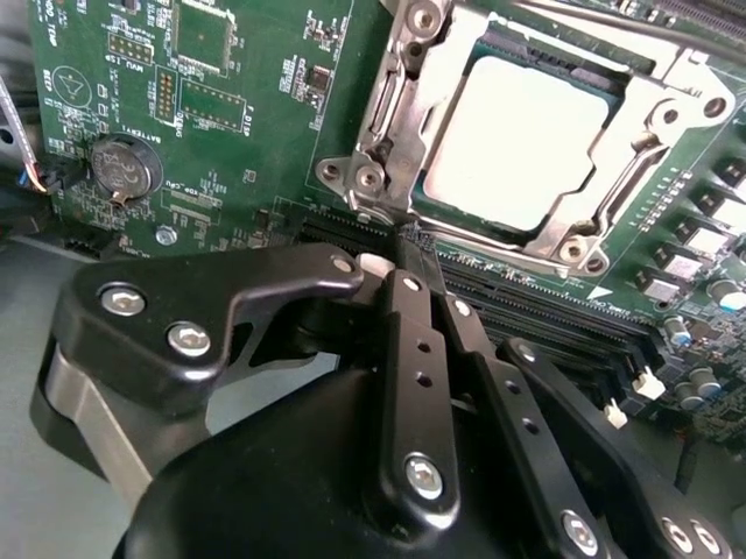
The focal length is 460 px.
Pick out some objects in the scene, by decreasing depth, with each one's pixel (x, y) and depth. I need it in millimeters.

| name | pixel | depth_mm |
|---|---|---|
| green motherboard | [238, 104] | 140 |
| metal CPU socket bracket | [409, 160] | 135 |

